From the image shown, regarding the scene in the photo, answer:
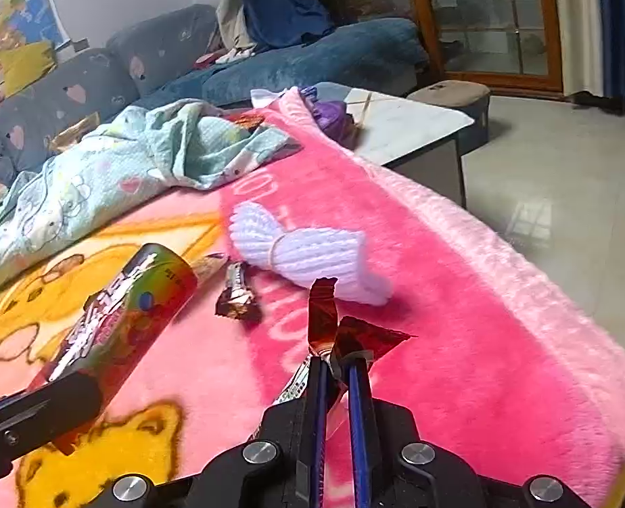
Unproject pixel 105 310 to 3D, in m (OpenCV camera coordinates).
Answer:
(-0.081, 0.021, 0.146)

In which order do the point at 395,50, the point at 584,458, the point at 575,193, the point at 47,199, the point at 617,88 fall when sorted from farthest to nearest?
the point at 395,50, the point at 617,88, the point at 575,193, the point at 47,199, the point at 584,458

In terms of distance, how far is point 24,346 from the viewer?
357 millimetres

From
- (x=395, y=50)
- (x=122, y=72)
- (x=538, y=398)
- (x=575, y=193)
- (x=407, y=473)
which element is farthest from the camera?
(x=122, y=72)

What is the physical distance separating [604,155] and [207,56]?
2.425m

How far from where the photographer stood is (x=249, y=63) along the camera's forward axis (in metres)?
1.952

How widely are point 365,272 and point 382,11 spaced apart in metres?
2.564

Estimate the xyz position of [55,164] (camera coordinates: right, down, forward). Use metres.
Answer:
(-0.448, -0.158, 0.612)

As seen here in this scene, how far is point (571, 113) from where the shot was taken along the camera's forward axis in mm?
1608

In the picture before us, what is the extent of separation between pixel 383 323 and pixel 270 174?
0.288 metres

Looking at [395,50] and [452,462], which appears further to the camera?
[395,50]

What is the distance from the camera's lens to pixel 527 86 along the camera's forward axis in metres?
1.861

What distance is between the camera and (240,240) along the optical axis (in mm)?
320

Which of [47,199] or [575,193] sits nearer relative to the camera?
[47,199]

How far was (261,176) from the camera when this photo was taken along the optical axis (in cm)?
49.0

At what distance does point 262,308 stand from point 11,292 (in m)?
0.435

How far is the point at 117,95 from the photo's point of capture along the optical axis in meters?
2.349

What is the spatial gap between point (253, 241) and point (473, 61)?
2.385 metres

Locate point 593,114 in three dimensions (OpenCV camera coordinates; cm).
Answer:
(131.0, -67.5, 155.0)

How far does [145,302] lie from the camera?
15.1 centimetres

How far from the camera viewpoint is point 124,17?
2.534m

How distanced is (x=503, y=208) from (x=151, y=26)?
102.98 inches
